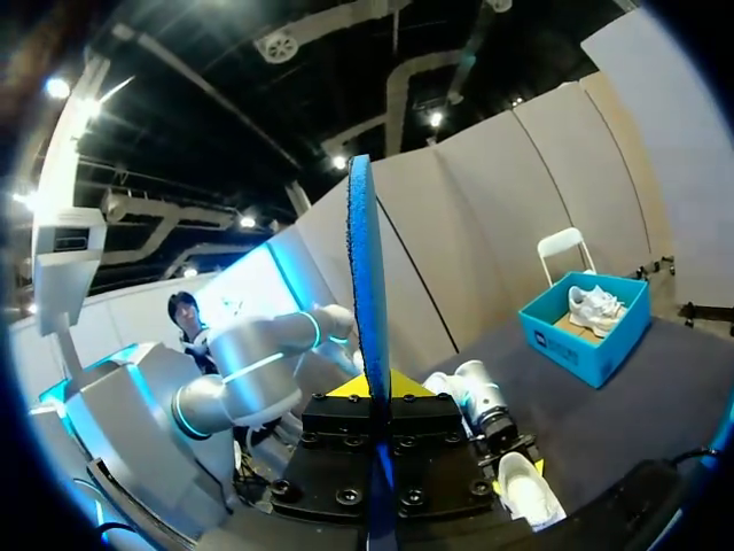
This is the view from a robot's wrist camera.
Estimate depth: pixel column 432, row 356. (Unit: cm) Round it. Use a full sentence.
From the viewpoint of this photo, pixel column 432, row 356 is 184 cm away.
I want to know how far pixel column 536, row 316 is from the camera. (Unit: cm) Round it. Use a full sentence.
The z-distance from the camera to pixel column 536, row 316 is 72 cm.
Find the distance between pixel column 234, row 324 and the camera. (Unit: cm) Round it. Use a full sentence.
In this image, the depth of pixel column 234, row 324 is roughly 34 cm.
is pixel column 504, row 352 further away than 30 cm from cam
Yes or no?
Yes.
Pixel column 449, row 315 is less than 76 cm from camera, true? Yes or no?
No.
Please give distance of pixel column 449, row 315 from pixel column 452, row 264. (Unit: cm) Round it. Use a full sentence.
A string stretched from pixel column 449, row 315 to pixel column 452, row 264 would measure 38 cm.
